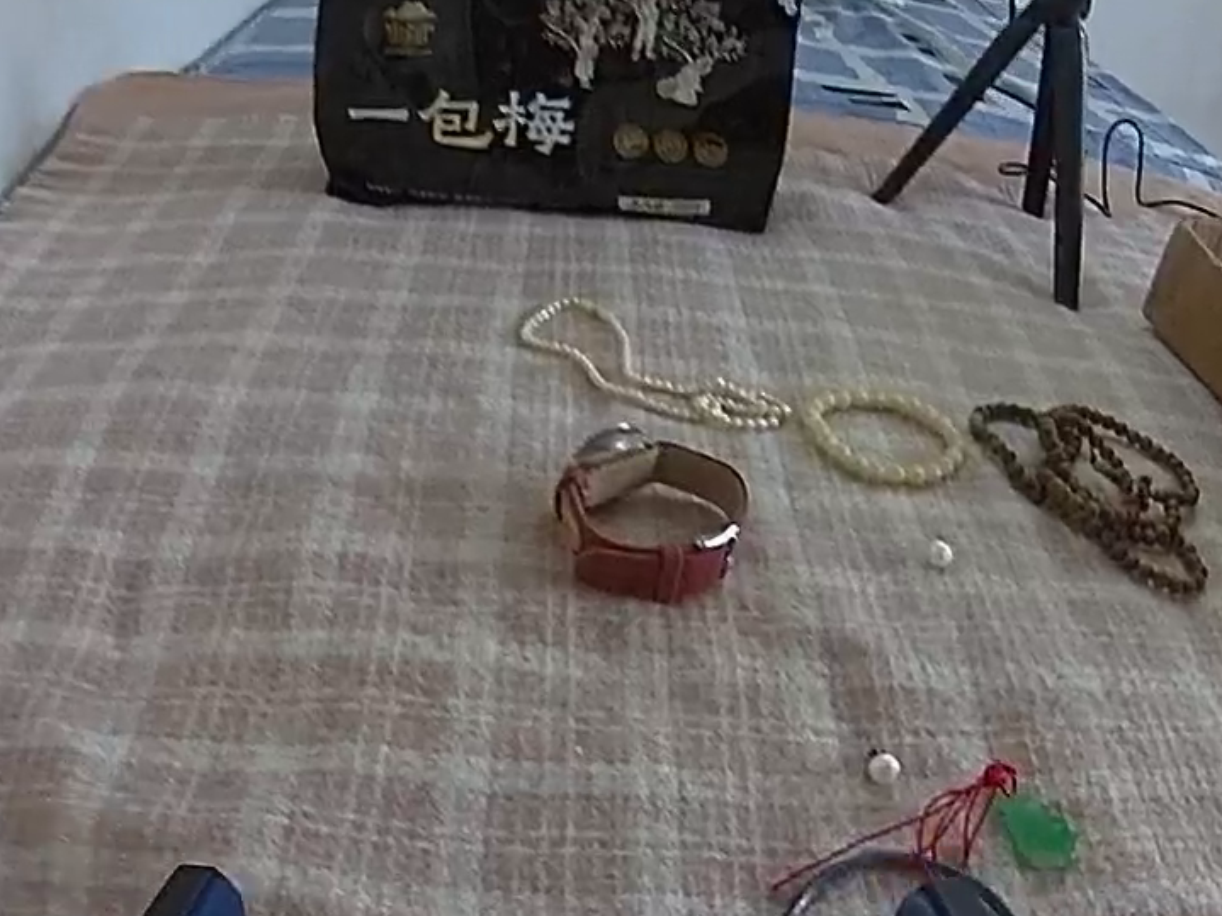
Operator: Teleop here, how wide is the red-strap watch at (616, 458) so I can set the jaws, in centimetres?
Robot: 6cm
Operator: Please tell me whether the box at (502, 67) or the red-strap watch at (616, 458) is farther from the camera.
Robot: the box
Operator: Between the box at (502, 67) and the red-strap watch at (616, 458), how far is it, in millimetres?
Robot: 258mm
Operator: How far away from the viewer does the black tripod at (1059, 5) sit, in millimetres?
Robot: 441mm
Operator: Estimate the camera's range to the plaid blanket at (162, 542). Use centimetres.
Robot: 32cm
